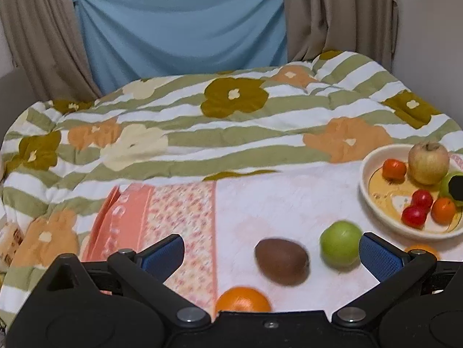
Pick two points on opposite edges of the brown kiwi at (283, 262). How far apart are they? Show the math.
Actual size ≈ 6.0 cm
Edges: (256, 262), (309, 262)
Size in pixels = 309 - 256 = 53 px
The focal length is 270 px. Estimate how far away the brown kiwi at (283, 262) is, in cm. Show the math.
Distance from the camera = focal length × actual size / size in pixels = 270 × 6.0 / 53 = 30.6 cm
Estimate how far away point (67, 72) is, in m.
1.078
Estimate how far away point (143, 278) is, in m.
0.076
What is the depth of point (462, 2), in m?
0.737
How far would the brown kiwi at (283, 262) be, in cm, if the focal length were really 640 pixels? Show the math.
Distance from the camera = focal length × actual size / size in pixels = 640 × 6.0 / 53 = 72.5 cm
